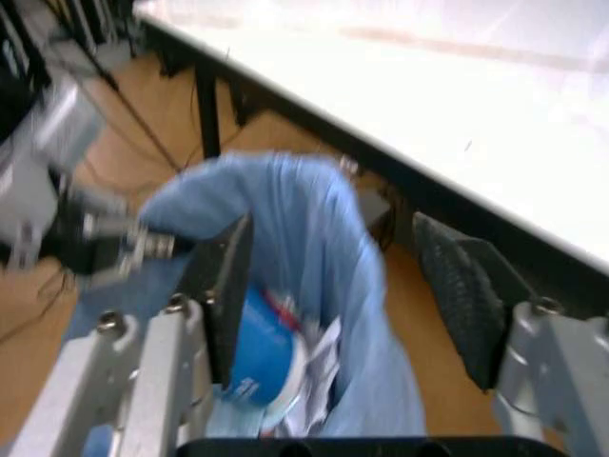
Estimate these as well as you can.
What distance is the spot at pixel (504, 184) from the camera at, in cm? 25.1 cm.
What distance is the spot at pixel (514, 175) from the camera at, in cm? 25.6 cm.
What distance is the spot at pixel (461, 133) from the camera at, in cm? 29.9 cm.
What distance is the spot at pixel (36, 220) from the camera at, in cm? 24.7 cm.
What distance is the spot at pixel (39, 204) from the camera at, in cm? 24.4 cm.
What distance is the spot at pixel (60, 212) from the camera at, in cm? 26.0 cm.
